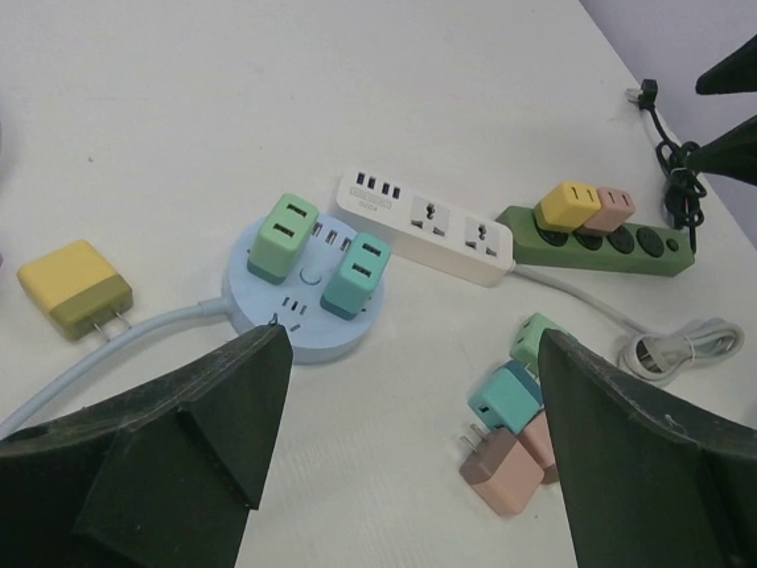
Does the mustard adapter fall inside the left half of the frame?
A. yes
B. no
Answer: A
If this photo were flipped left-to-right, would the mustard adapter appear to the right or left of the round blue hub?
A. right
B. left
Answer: A
